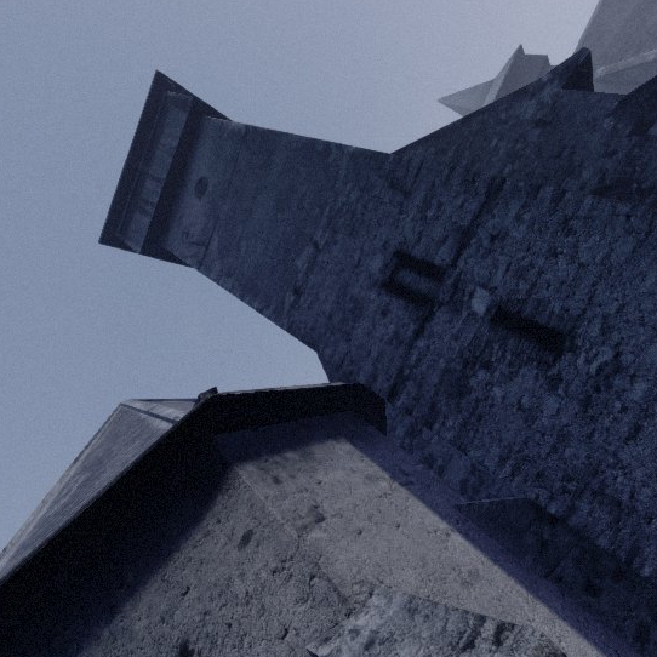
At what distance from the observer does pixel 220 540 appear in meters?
3.74

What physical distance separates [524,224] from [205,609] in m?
5.17

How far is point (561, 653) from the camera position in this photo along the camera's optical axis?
2.23 m

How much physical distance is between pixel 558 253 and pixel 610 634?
4.08 meters

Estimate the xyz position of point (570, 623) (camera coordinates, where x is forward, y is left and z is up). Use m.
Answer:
(4.04, -2.47, -3.00)

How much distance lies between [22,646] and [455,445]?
4726 millimetres

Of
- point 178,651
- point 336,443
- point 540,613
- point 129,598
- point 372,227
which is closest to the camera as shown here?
point 178,651

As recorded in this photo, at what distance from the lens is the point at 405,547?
13.4ft

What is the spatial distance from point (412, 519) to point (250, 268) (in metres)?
5.19

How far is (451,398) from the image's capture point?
16.6ft

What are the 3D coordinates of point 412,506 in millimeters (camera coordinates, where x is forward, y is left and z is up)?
(4849, -1041, -2174)

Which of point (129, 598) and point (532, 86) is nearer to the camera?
point (129, 598)

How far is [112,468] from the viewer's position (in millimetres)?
5136

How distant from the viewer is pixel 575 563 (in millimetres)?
4499

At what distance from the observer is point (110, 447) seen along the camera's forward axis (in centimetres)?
606

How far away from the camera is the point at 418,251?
5470 millimetres

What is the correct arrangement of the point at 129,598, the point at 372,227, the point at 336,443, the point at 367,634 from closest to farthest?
the point at 367,634 → the point at 129,598 → the point at 336,443 → the point at 372,227

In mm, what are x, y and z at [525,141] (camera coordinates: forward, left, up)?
(6959, -3628, 3464)

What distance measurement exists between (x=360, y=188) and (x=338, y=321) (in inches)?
85.5

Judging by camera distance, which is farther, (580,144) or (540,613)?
(580,144)

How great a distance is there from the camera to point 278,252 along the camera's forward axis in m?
7.16

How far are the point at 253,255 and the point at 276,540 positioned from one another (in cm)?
528

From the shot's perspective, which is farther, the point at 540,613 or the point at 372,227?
the point at 372,227
